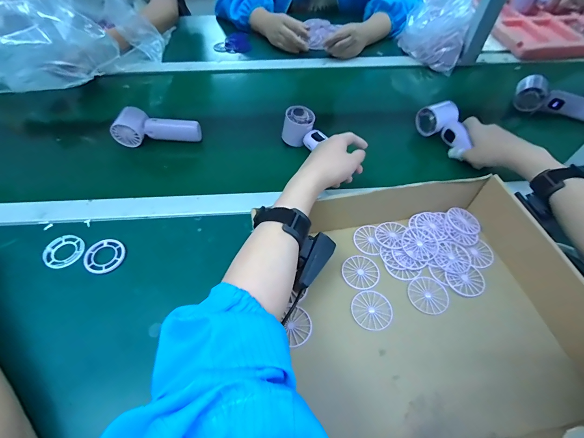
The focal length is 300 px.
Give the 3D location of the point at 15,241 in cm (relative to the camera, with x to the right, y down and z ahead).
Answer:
(-41.5, 3.4, 45.1)

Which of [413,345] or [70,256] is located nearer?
[413,345]

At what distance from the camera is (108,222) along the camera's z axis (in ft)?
1.525

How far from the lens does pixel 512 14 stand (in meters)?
0.894

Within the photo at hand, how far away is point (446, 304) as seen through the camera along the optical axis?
38.9cm

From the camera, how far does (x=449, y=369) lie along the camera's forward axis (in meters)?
0.344

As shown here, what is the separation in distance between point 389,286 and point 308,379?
0.158m

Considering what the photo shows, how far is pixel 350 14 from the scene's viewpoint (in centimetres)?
96.8

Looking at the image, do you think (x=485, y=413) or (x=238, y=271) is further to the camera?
(x=485, y=413)

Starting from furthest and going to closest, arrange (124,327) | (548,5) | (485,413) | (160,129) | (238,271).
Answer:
(548,5), (160,129), (124,327), (485,413), (238,271)

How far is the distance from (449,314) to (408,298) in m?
0.052

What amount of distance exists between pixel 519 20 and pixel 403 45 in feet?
1.267

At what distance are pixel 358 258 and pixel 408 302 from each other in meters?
0.086

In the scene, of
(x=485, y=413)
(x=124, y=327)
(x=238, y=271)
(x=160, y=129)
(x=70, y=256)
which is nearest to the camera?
(x=238, y=271)

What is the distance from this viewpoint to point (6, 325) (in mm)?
359

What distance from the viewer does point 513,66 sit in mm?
769

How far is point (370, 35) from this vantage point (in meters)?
0.819

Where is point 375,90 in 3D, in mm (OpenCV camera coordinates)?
(274, -423, 989)

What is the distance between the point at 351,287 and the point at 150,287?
0.277 metres

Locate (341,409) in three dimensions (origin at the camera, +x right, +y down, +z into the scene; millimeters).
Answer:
(53, 204, 323)

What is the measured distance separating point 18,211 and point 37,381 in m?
0.299

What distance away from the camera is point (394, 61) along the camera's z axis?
78.1 centimetres

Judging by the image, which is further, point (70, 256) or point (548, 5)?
point (548, 5)
